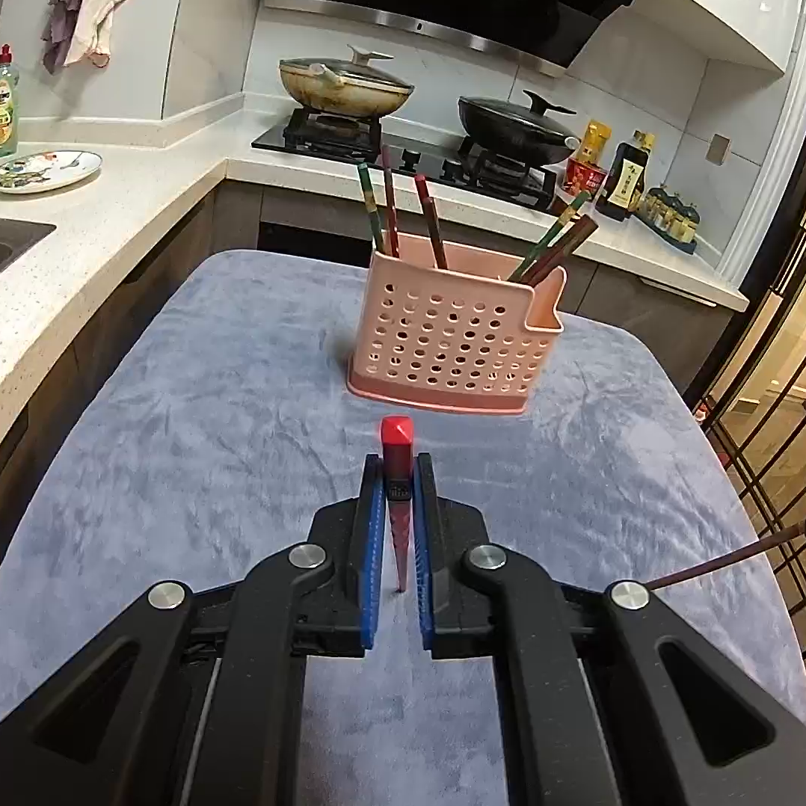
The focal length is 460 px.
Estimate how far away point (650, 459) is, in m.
0.437
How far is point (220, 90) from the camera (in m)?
0.966
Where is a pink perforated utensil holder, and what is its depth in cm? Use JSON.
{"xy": [448, 333], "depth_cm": 39.0}
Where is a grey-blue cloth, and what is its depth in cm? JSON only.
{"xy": [217, 431], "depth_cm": 35.0}
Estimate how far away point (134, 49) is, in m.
0.600
